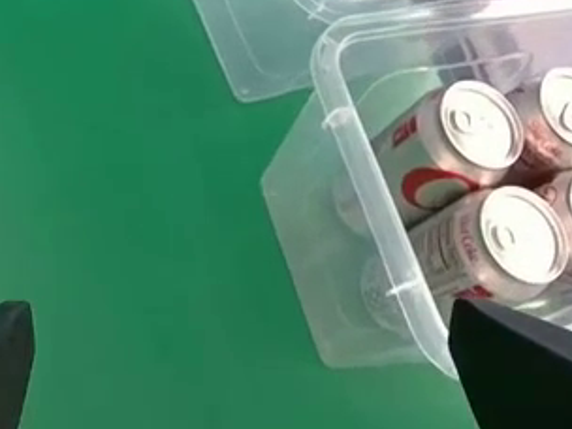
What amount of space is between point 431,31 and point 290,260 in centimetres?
16.5

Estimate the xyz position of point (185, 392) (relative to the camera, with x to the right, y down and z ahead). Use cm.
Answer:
(-6.1, 10.8, 36.4)

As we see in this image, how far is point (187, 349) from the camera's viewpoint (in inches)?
14.69

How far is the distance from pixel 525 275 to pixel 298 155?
14.1cm

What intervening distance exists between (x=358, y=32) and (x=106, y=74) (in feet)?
0.627

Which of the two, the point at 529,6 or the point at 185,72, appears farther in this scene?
the point at 185,72

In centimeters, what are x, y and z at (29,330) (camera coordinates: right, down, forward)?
(-4.4, 2.0, 10.0)

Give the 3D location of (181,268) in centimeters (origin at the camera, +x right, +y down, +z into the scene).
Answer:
(-6.8, 3.5, 39.0)

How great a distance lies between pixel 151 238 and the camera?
39.0cm

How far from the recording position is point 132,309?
0.368 meters

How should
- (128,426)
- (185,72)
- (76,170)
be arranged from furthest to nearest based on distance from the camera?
(185,72) → (76,170) → (128,426)

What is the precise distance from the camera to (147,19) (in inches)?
17.67

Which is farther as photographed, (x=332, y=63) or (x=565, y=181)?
(x=565, y=181)

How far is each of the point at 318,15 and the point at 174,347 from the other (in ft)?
0.688

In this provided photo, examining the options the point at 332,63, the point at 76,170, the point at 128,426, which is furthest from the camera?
the point at 76,170

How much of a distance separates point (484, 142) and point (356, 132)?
0.327ft

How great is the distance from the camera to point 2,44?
398 millimetres

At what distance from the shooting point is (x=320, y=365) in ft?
1.326

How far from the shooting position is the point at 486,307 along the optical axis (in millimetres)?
105

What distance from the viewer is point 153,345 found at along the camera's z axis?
1.201 feet

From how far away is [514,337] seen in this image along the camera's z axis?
0.095 metres

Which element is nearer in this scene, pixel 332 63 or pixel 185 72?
pixel 332 63

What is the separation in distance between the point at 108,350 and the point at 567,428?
0.309 m
